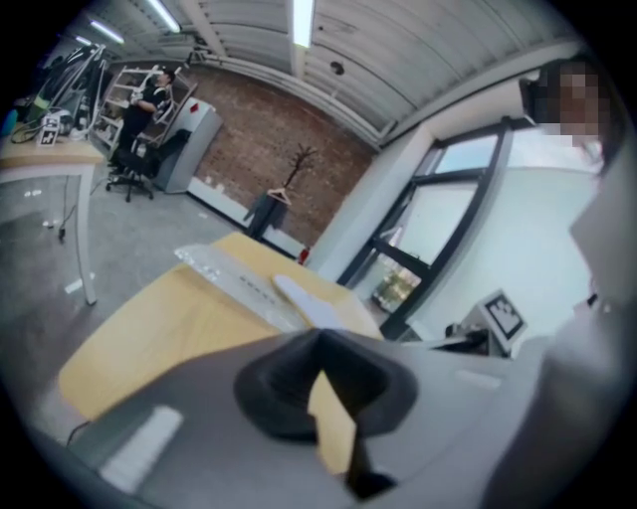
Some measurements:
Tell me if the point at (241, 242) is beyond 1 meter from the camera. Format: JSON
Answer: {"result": false}
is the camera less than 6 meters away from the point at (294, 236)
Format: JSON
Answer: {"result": true}
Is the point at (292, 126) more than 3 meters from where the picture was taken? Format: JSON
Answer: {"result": false}
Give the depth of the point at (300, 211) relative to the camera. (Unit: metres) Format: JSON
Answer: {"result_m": 2.47}
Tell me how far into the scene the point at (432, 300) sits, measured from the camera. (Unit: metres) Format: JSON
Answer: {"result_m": 0.73}
